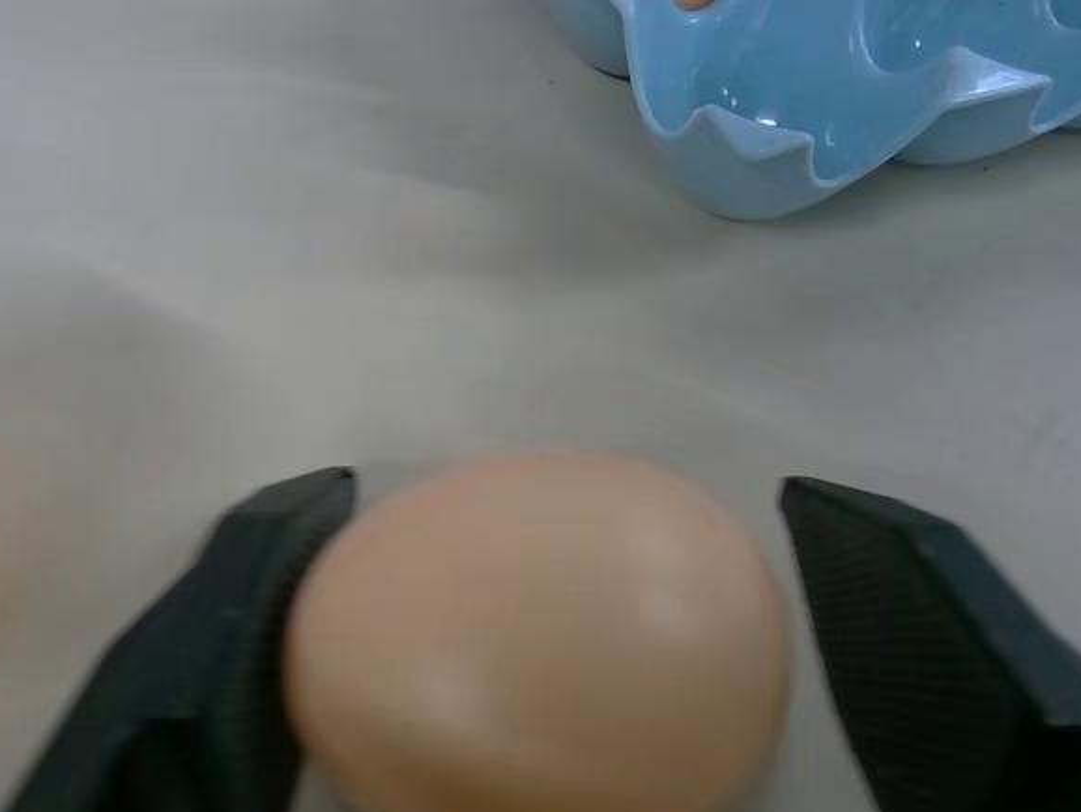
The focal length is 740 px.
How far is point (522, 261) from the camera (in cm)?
13.3
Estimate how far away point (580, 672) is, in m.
0.06
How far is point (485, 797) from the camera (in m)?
0.06
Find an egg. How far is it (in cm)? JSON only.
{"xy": [539, 646], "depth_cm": 6.5}
